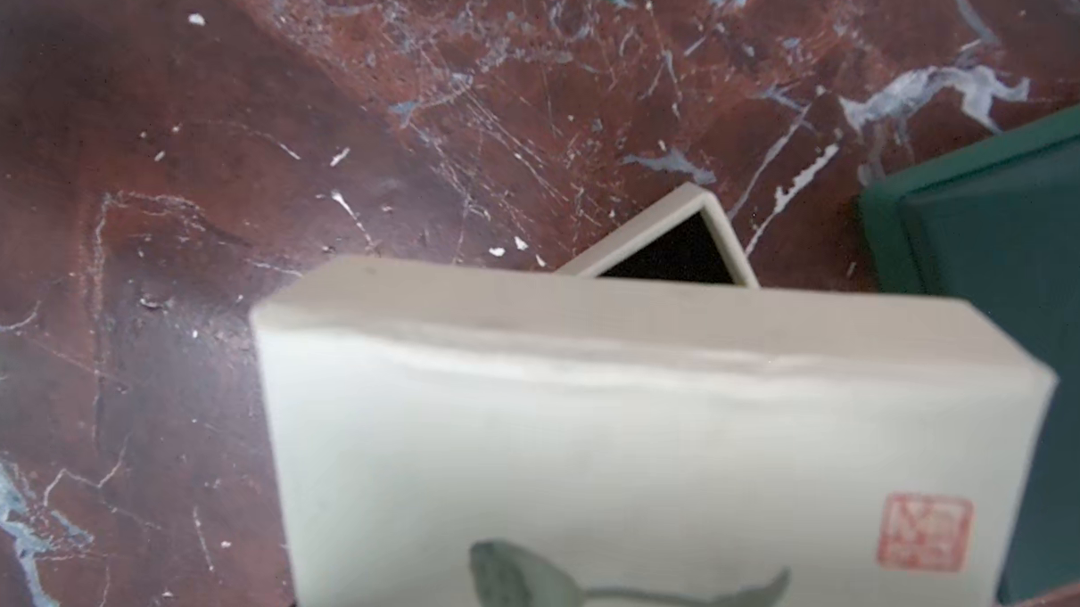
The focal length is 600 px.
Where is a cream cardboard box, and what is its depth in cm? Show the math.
Pixel: (648, 511)
Endpoints: (285, 525), (997, 575)
Apparent size = sqrt((997 - 285)^2 + (575 - 525)^2) = 714 px
Real size ≈ 8.5 cm
Depth = focal length * real size / apparent size = 600 * 8.5 / 714 = 7.1 cm
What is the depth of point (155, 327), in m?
0.15
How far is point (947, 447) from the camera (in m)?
0.06
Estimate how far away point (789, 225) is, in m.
0.15
